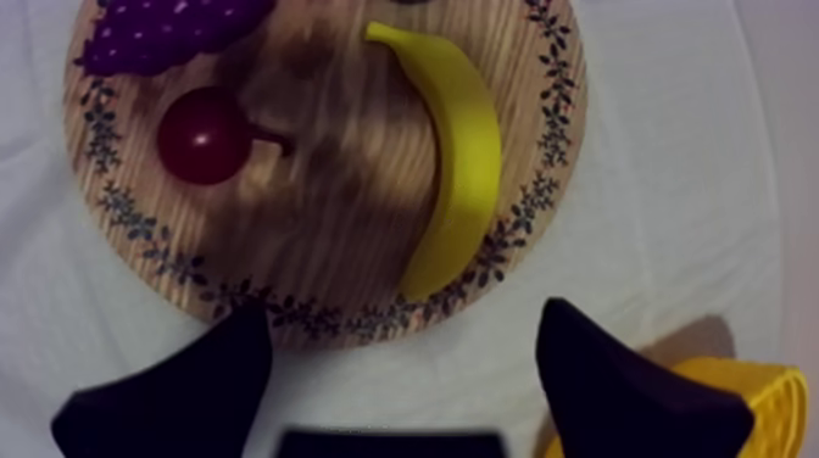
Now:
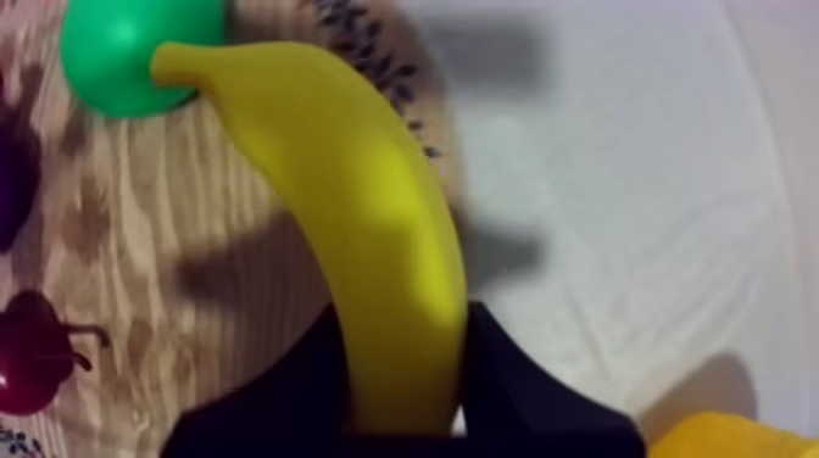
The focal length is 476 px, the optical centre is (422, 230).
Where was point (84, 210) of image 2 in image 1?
[311, 41]
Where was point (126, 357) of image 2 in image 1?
[305, 166]
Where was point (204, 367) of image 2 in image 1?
[372, 189]
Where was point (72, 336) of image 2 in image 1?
[255, 140]
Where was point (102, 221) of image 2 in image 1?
[326, 54]
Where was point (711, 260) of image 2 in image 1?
[718, 232]
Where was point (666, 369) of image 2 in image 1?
[677, 307]
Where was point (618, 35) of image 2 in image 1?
[684, 56]
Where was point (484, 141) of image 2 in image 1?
[597, 93]
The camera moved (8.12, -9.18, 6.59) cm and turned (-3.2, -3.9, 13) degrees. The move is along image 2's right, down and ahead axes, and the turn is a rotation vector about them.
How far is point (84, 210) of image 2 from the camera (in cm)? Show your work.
Same point in image 1: (311, 41)
Lens distortion: too large to triangulate
Depth by eye ≈ 16.9 cm
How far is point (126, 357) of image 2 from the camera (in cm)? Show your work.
Same point in image 1: (305, 166)
Lens distortion: too large to triangulate
Depth by eye ≈ 17.9 cm
